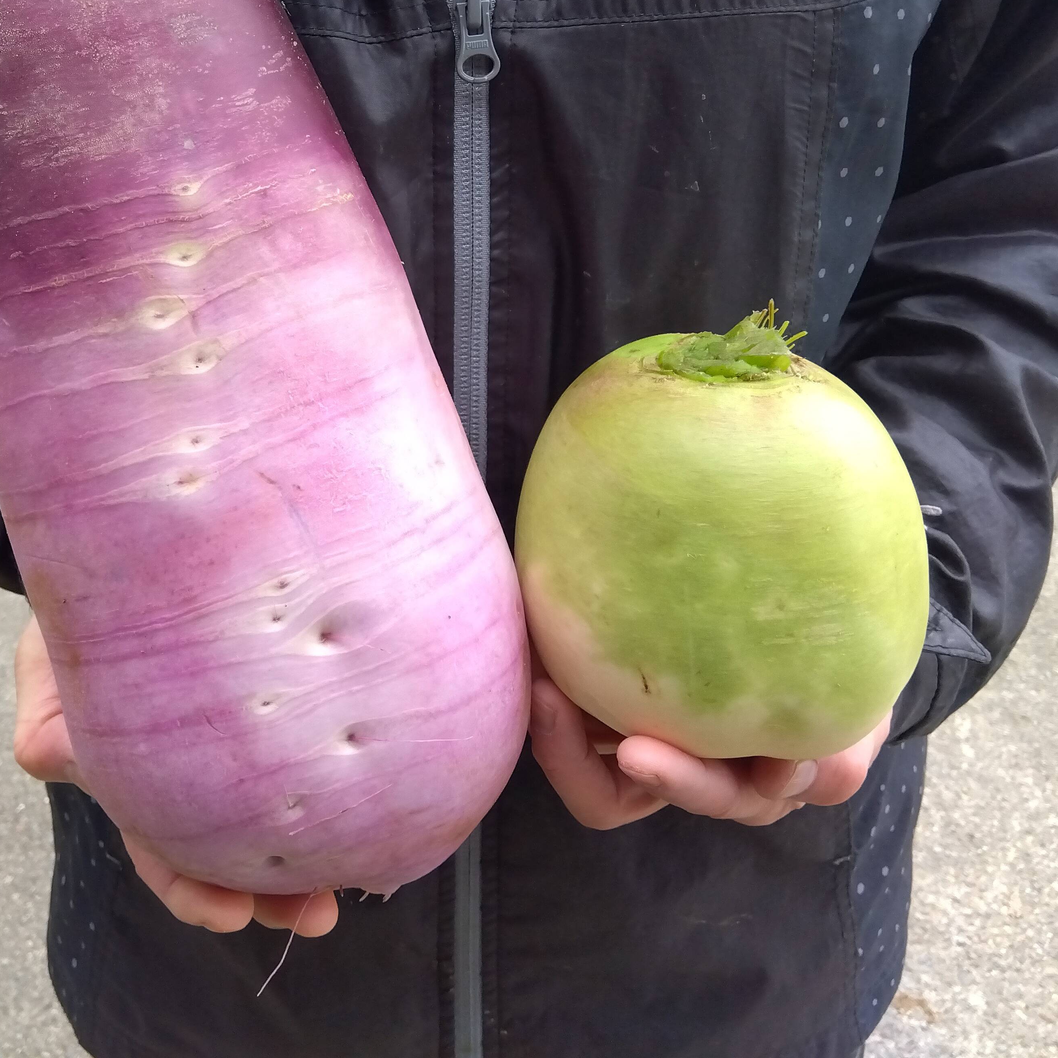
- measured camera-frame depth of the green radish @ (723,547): 0.505 metres
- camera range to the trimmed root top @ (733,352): 0.520 metres
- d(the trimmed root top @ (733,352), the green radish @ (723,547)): 0.057 metres
